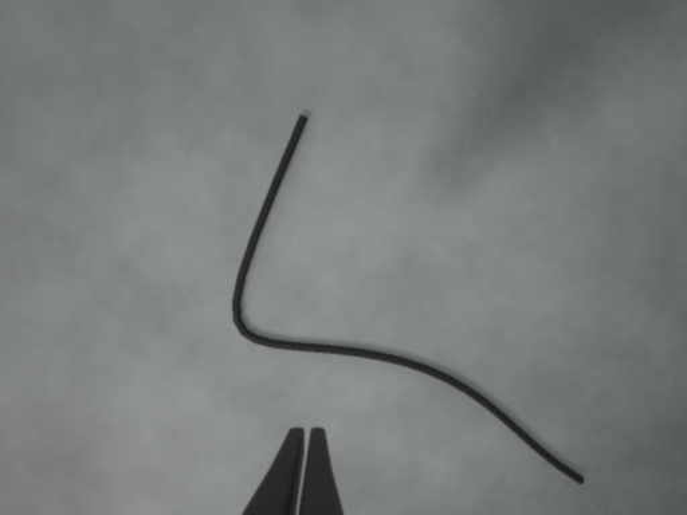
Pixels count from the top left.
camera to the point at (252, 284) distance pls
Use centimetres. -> approx. 21.0 cm
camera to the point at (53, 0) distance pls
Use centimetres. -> approx. 19.1 cm
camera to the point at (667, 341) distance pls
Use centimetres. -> approx. 21.3 cm
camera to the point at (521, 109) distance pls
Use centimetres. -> approx. 19.7 cm
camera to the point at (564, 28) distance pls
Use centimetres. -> approx. 19.2 cm
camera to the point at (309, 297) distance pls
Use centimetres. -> approx. 21.0 cm
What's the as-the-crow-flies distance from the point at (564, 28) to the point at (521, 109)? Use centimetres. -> approx. 4.1 cm
